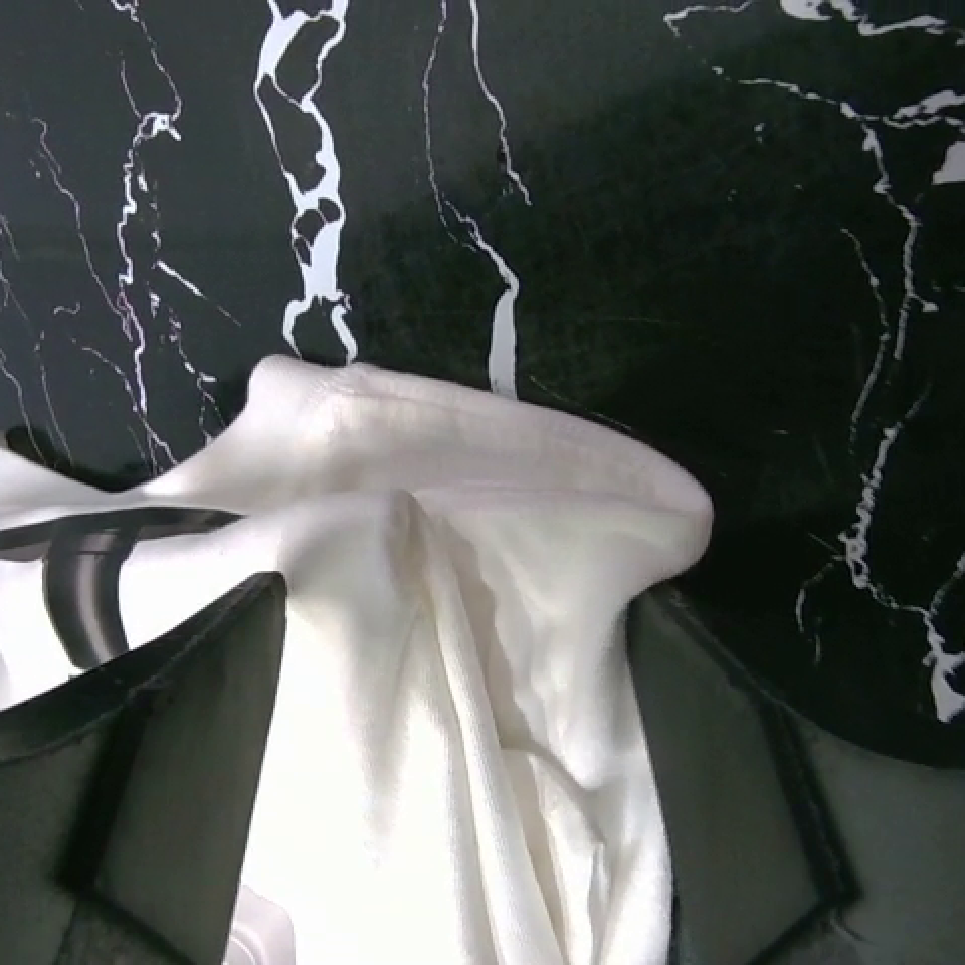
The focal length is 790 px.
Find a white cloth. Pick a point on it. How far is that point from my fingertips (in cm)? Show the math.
Where the fingertips would meet: at (453, 594), depth ≈ 14.9 cm
White cloth: at (457, 813), depth ≈ 15.0 cm
Ahead = object depth − fingertip depth = 15.0 − 14.9 = 0.1 cm
Right of the fingertips ≈ 0.1 cm
Down from the fingertips ≈ 4.2 cm
Total distance = √(ahead² + right² + down²) = √(0.1² + 0.1² + 4.2²) = 4.2 cm
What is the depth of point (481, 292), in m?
0.154
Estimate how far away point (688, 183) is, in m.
0.128
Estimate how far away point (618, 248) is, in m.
0.137
